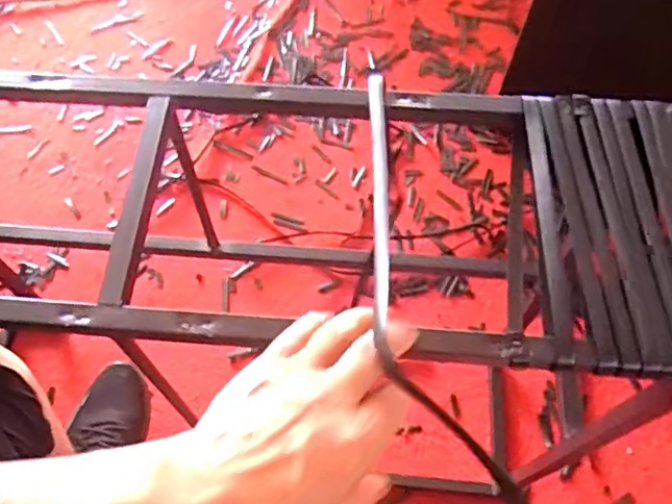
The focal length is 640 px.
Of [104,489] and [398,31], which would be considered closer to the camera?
[104,489]

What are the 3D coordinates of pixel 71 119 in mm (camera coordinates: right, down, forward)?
(-445, -223, 1064)

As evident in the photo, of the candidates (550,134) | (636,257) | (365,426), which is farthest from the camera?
(550,134)

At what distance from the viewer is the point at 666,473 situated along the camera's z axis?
0.813 meters

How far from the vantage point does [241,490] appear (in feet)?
0.846

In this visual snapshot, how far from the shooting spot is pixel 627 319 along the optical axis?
359 millimetres

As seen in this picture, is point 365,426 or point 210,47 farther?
point 210,47

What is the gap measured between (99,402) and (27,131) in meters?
0.532

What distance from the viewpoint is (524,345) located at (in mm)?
354

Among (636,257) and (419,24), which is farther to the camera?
(419,24)

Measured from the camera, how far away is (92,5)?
1.214m

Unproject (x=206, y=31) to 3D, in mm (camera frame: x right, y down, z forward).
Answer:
(-238, -403, 1182)

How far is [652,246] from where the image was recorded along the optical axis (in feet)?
1.238

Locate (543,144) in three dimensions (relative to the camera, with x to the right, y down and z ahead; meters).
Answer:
(0.129, -0.067, 0.411)

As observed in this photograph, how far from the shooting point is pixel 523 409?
83.8cm

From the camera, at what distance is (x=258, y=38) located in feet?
3.823

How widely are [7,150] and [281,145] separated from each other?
45.5 cm

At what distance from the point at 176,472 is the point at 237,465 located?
0.025 meters

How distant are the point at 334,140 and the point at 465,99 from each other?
0.635 meters

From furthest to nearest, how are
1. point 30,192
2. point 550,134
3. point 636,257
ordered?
point 30,192 > point 550,134 > point 636,257

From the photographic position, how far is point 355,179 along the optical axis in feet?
3.351

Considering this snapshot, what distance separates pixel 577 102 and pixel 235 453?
0.314m

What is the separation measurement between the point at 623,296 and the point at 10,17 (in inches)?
48.07
